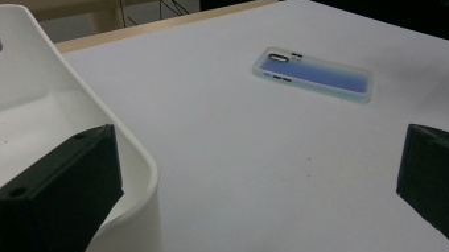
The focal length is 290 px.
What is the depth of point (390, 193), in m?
0.23
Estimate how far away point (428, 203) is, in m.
0.08
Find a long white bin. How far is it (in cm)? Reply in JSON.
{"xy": [23, 107], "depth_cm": 29.0}
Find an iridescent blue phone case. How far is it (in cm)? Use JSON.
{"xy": [316, 74], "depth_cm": 38.2}
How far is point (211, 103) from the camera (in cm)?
31.6
